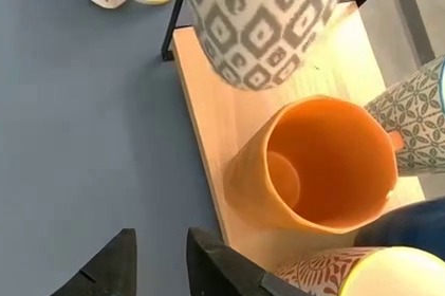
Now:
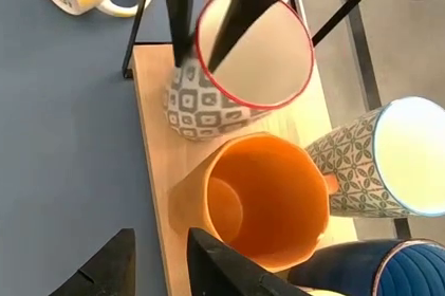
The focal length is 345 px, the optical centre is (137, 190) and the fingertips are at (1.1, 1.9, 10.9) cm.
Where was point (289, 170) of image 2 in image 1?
[348, 132]
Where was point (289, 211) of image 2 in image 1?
[351, 174]
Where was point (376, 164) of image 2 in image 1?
out of view
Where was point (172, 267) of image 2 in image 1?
[236, 240]
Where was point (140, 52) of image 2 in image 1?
[179, 35]
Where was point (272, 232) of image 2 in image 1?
[334, 196]
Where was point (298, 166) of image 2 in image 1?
[358, 126]
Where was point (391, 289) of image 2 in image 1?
out of view
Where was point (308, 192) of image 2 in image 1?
[371, 153]
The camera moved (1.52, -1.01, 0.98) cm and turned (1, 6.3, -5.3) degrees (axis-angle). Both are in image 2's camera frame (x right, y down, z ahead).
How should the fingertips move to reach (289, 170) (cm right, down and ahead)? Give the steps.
In image 1: (348, 132)
Lens distortion: small, but the shift is too small to rely on once the turn is undone
Depth ≈ 23.8 cm
Right of the camera = (x - centre x) · depth / focal length = (289 - 137) · 23.8 / 345 = 10.5 cm
Down from the camera = (y - centre y) · depth / focal length = (170 - 190) · 23.8 / 345 = -1.4 cm
Offset = (right, down, depth) - fingertips = (10.5, -1.4, 23.8) - (1.1, 1.9, 10.9) = (9.4, -3.3, 12.9) cm
Would closing now pinch that exact spot? no
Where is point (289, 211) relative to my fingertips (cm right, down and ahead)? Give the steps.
In image 1: (351, 174)
Lens distortion: small, but the shift is too small to rely on once the turn is undone
Depth ≈ 24.9 cm
Right of the camera = (x - centre x) · depth / focal length = (289 - 137) · 24.9 / 345 = 11.0 cm
Down from the camera = (y - centre y) · depth / focal length = (211 - 190) · 24.9 / 345 = 1.5 cm
Offset = (right, down, depth) - fingertips = (11.0, 1.5, 24.9) - (1.1, 1.9, 10.9) = (9.9, -0.4, 14.0) cm
Would closing now pinch that exact spot? no
